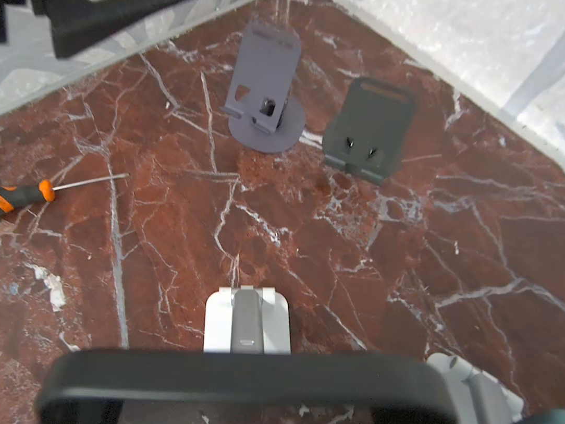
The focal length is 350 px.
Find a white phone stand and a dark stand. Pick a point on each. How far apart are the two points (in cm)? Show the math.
White phone stand: pixel (246, 322), depth ~ 23.7 cm
Dark stand: pixel (367, 129), depth ~ 32.1 cm
Offset in the image plane ~ 17.5 cm
Depth offset = 32.1 - 23.7 = 8.4 cm
Straight-line distance = sqrt(offset in the image plane**2 + depth offset**2) = sqrt(17.5**2 + 8.4**2) = 19.4 cm
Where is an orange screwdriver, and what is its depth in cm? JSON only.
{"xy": [2, 200], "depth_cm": 32.3}
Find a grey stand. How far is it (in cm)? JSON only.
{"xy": [265, 98], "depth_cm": 33.6}
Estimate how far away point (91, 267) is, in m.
0.310
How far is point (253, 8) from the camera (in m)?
0.498
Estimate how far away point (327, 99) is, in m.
0.409
